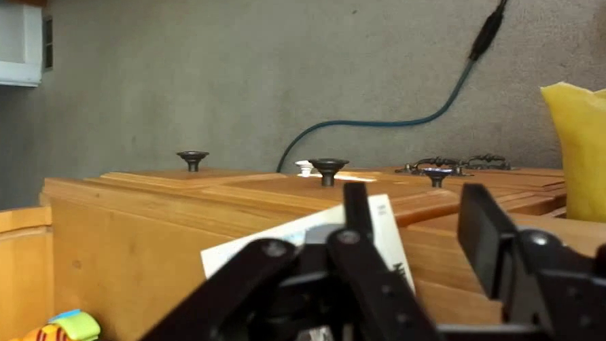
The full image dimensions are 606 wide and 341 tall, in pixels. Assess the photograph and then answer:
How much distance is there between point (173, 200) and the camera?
1.104 feet

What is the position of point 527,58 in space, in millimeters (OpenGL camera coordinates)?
(401, 200, -875)

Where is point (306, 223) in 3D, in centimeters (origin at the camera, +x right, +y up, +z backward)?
(0.1, -2.2, -21.0)

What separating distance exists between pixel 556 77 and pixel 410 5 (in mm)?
355

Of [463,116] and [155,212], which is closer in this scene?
[155,212]

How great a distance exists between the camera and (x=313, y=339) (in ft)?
0.69

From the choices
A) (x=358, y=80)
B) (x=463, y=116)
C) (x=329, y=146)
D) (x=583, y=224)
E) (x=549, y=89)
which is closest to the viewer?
(x=583, y=224)

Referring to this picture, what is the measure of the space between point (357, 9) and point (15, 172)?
301.3cm

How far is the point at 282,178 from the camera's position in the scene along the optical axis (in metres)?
0.46

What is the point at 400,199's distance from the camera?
0.32m

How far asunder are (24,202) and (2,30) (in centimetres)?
106.5

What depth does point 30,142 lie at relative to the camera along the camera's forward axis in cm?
308.3

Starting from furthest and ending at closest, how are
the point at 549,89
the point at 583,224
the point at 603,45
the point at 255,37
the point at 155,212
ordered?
1. the point at 255,37
2. the point at 603,45
3. the point at 549,89
4. the point at 155,212
5. the point at 583,224

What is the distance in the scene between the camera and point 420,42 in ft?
3.40

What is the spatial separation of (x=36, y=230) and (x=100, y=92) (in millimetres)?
1963

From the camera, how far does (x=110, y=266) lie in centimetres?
39.0

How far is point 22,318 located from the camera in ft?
1.53

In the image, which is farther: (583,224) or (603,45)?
(603,45)

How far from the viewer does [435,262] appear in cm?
19.2

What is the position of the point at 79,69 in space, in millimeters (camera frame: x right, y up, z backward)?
(-1083, 492, -2458)

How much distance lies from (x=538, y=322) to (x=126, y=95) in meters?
2.17

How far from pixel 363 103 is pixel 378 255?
106.4 cm
